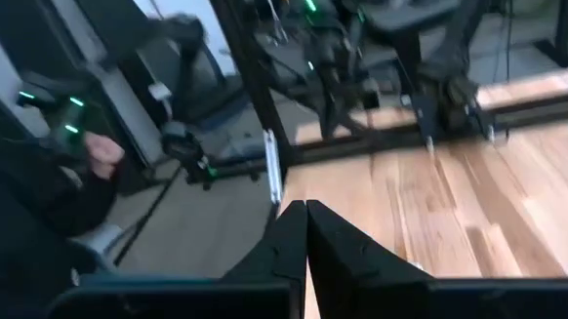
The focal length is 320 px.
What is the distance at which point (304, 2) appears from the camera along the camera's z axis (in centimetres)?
45.1

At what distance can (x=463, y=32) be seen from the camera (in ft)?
1.80

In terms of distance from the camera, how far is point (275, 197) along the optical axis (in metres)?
0.65

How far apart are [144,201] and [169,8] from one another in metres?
1.70

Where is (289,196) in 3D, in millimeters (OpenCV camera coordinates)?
(11, 76, 651)

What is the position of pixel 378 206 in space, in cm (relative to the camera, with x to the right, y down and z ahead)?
(16.2, 8.1, 55.1)

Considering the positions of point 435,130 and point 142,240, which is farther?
point 142,240

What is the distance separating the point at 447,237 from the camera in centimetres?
46.1

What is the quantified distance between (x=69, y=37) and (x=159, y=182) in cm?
122.6

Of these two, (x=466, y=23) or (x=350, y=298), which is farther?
(x=466, y=23)

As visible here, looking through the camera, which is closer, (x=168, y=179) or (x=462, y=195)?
(x=462, y=195)

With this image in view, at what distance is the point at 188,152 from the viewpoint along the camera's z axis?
75.9 centimetres

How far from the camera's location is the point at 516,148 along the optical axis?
21.73 inches

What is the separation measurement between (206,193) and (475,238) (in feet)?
6.64

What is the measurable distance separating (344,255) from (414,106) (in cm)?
70.9

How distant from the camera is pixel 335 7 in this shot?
1.579 ft

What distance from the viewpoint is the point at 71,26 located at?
6.842 ft
